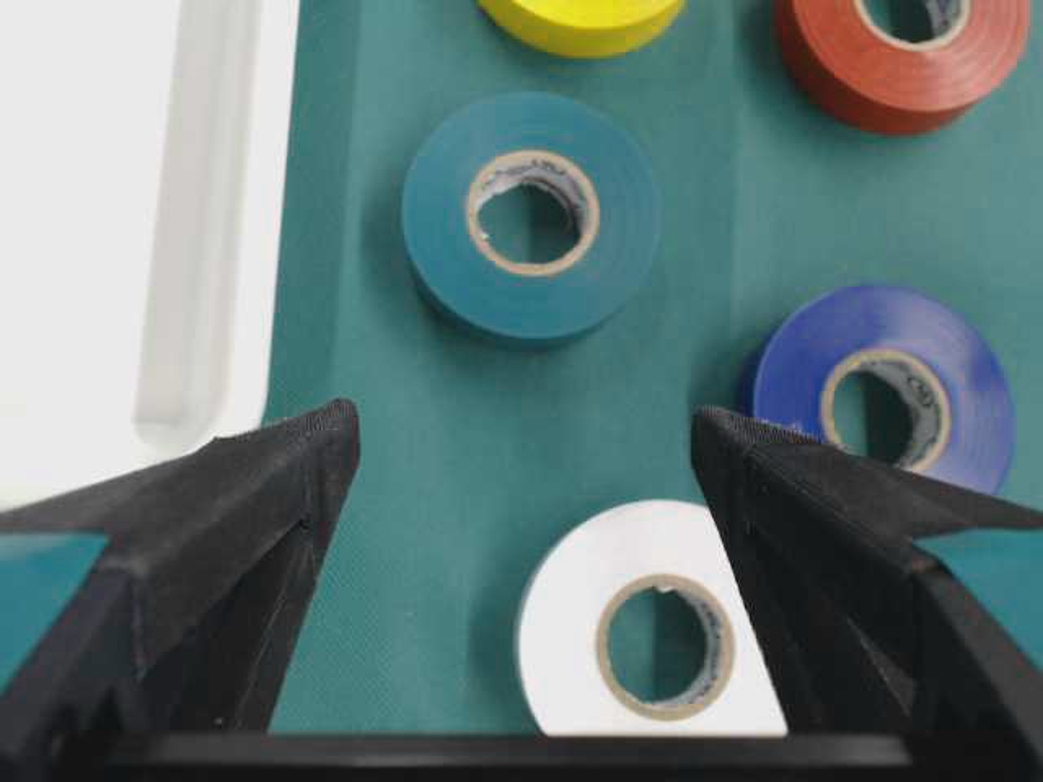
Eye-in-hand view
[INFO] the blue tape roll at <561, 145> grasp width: 71 mm
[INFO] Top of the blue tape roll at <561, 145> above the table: 18 mm
